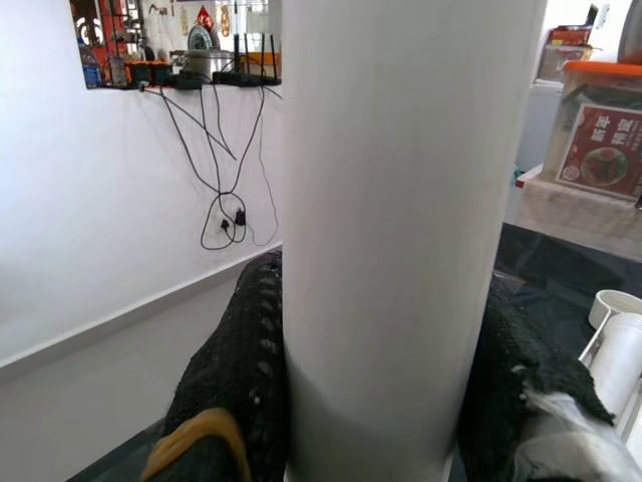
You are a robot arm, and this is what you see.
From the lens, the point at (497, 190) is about 5.5 cm away.
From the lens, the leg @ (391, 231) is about 5.3 cm away.
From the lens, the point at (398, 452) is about 6.3 cm away.
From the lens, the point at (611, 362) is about 37.8 cm away.
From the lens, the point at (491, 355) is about 6.3 cm away.
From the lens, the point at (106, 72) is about 117.3 cm away.
